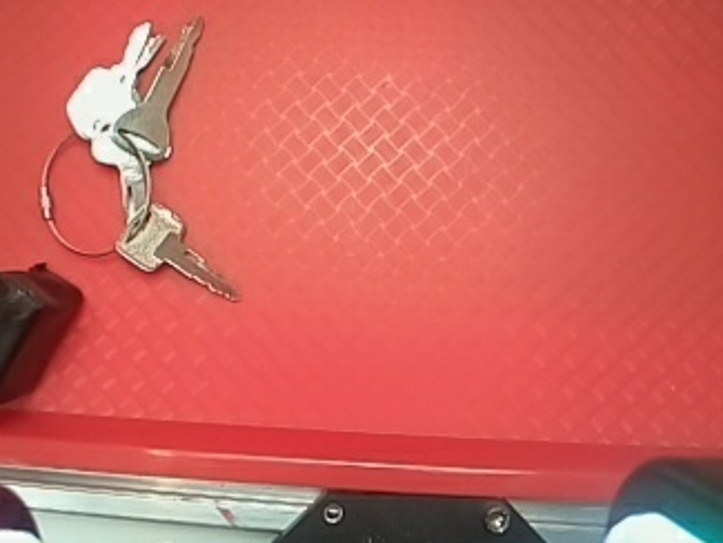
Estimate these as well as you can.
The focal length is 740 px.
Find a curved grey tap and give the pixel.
no curved grey tap in this image
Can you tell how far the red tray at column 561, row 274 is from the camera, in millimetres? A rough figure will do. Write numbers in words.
two hundred ninety-eight millimetres
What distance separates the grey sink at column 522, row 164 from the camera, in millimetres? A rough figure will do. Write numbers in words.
grey sink not found
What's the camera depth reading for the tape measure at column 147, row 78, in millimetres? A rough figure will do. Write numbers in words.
tape measure not found
